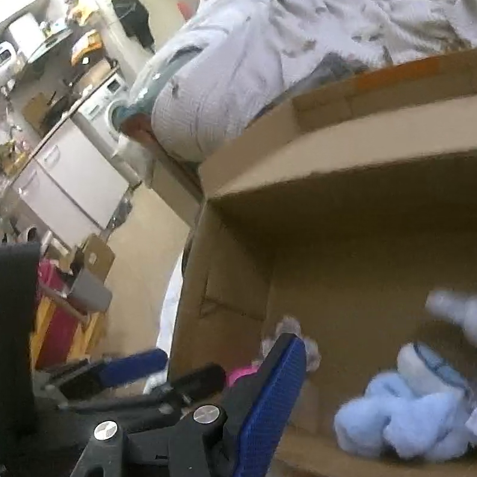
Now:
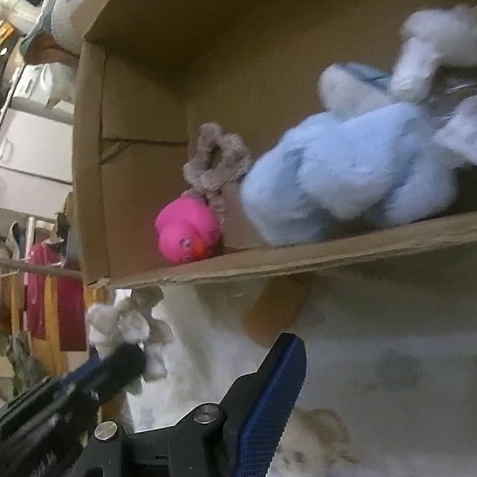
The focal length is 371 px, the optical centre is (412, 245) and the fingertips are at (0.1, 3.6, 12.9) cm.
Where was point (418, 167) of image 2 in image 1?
[450, 436]
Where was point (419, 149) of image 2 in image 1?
[453, 427]
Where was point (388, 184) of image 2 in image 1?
[431, 444]
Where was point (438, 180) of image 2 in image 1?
[459, 445]
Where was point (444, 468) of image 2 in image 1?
out of view
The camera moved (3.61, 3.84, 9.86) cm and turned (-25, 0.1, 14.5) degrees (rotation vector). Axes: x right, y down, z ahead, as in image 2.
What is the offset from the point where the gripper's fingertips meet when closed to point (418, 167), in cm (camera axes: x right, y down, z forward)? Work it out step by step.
Match in image 1: (450, 436)
Lens distortion: too large to triangulate
Estimated depth ≈ 12.9 cm
Right of the camera = (x − centre x) × depth / focal length = (418 − 412) × 12.9 / 371 = 0.2 cm
Down from the camera = (y − centre y) × depth / focal length = (167 − 245) × 12.9 / 371 = -2.7 cm
From the fingertips = (right, down, depth) − fingertips = (0.2, -2.7, 12.9) − (0.1, 3.6, 12.9) = (0.1, -6.3, 0.0) cm
Between the fingers? no
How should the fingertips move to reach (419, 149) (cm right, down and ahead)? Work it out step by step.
Match in image 1: (453, 427)
Lens distortion: too large to triangulate
Estimated depth ≈ 12.8 cm
Right of the camera = (x − centre x) × depth / focal length = (419 − 412) × 12.8 / 371 = 0.2 cm
Down from the camera = (y − centre y) × depth / focal length = (149 − 245) × 12.8 / 371 = -3.3 cm
From the fingertips = (right, down, depth) − fingertips = (0.2, -3.3, 12.8) − (0.1, 3.6, 12.9) = (0.1, -6.9, -0.1) cm
Between the fingers? no
